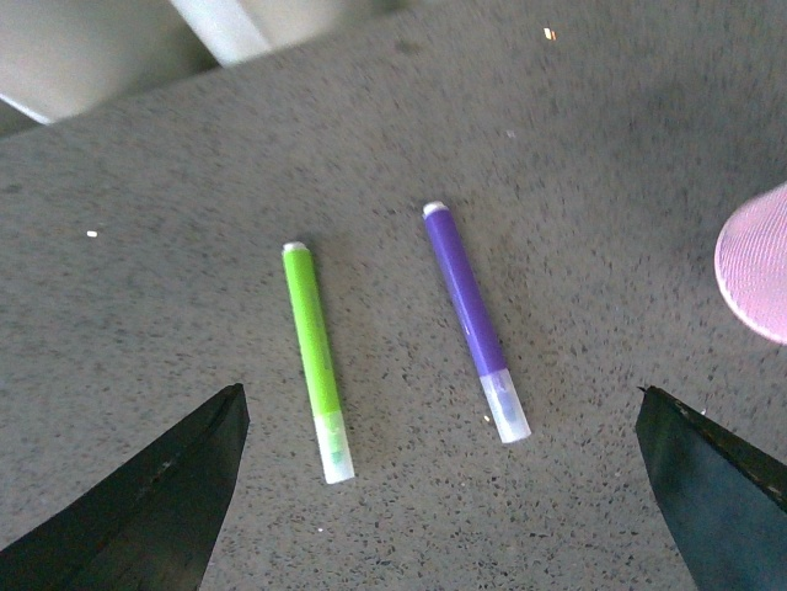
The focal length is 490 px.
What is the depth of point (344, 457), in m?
0.258
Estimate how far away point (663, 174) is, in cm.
26.5
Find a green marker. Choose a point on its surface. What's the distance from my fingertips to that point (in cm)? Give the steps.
Where the fingertips would meet: pixel (436, 406), depth ≈ 10.2 cm
Green marker: pixel (299, 265), depth ≈ 27.4 cm
Forward = object depth − fingertip depth = 27.4 − 10.2 = 17.2 cm
Right of the fingertips ≈ -6.1 cm
Down from the fingertips ≈ -4.2 cm
Total distance = √(forward² + right² + down²) = √(17.2² + (-6.1)² + (-4.2)²) = 18.7 cm
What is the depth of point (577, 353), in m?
0.255
